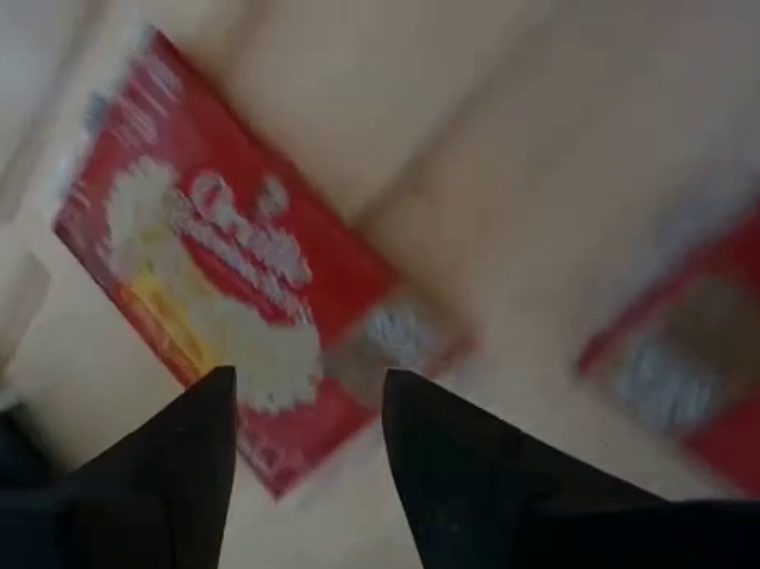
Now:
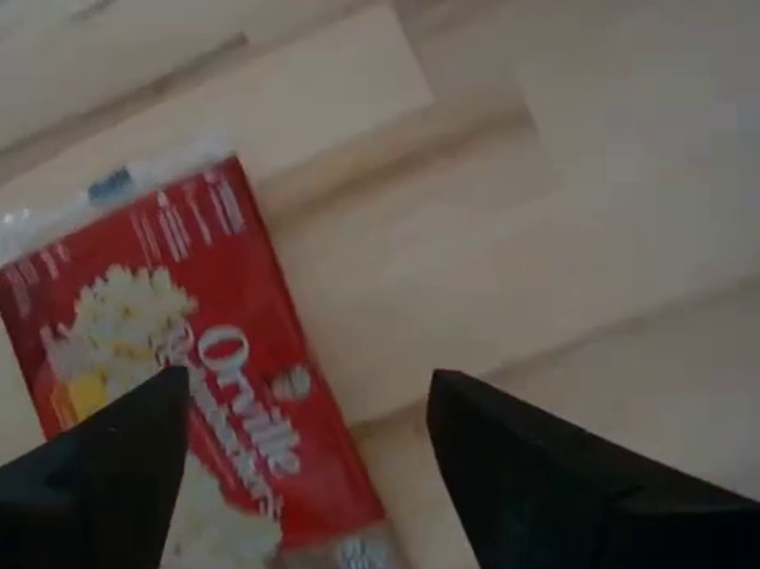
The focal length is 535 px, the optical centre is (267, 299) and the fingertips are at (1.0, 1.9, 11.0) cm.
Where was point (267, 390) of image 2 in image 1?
[257, 213]
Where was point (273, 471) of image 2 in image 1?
[294, 285]
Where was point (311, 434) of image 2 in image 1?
[308, 239]
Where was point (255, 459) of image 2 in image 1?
[276, 280]
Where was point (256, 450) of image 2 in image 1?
[273, 272]
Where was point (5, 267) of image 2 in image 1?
[59, 216]
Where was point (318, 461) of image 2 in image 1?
[320, 258]
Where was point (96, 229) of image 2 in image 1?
[95, 152]
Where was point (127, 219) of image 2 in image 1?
[109, 133]
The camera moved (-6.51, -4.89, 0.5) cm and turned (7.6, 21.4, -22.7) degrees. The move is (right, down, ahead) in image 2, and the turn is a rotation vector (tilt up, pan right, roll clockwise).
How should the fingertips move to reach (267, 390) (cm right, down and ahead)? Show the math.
Match in image 1: (257, 213)
Lens distortion: small
With the camera's turn undone = (257, 213) rotated by (-7.6, -21.4, 22.7) degrees = (76, 242)
Disparity in x = 76 - 267 = -191 px
Pixels from centre = 76 - 267 = -191 px
Depth = (focal length * move right - pixels from centre * move ahead) / disparity = (535 * (-6.51) - (-191) * 0.5) / (-191) = (-3482.85 - (-95.5)) / (-191) = -3387.35 / (-191) = 17.7 cm
Right of the camera = (x - centre x) * depth / focal length = (267 - 267) * 17.7 / 535 = 0.0 cm
Down from the camera = (y - centre y) * depth / focal length = (390 - 299) * 17.7 / 535 = 3.0 cm
Offset = (right, down, depth) - fingertips = (0.0, 3.0, 17.7) - (1.0, 1.9, 11.0) = (-1.0, 1.1, 6.7) cm
Between the fingers? no
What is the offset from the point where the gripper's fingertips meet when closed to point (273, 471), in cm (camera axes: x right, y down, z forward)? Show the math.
Match in image 1: (294, 285)
Lens distortion: small
With the camera's turn undone = (294, 285) rotated by (-7.6, -21.4, 22.7) degrees = (82, 327)
Disparity in x = 82 - 273 = -191 px
Pixels from centre = 82 - 267 = -185 px
Depth = (focal length * move right - pixels from centre * move ahead) / disparity = (535 * (-6.51) - (-185) * 0.5) / (-191) = (-3482.85 - (-92.5)) / (-191) = -3390.35 / (-191) = 17.8 cm
Right of the camera = (x - centre x) * depth / focal length = (273 - 267) * 17.8 / 535 = 0.2 cm
Down from the camera = (y - centre y) * depth / focal length = (471 - 299) * 17.8 / 535 = 5.7 cm
Offset = (right, down, depth) - fingertips = (0.2, 5.7, 17.8) - (1.0, 1.9, 11.0) = (-0.8, 3.8, 6.8) cm
Between the fingers? no
